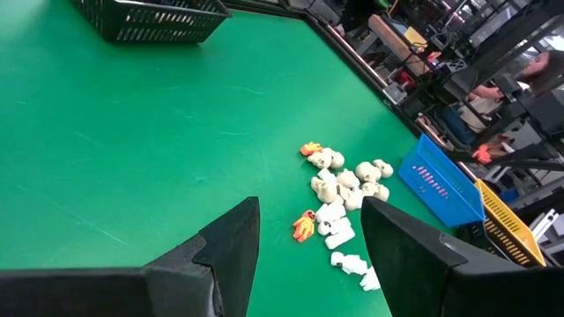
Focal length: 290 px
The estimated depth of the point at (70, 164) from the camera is 174 millimetres.
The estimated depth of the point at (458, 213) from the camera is 453 millimetres.
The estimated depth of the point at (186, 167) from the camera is 228 millimetres.
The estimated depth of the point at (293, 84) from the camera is 475 millimetres.
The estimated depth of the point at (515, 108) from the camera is 421 millimetres.
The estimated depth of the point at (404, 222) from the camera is 80 millimetres.
